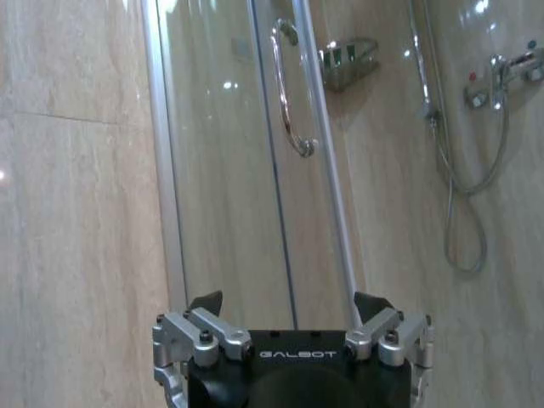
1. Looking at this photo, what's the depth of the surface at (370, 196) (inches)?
42.4 in
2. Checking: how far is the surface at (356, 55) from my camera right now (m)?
1.060 m
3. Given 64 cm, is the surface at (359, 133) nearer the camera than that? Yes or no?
no
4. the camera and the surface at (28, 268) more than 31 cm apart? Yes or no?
yes
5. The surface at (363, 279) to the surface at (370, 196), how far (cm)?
23.8 cm
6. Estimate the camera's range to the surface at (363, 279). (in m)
1.034 m
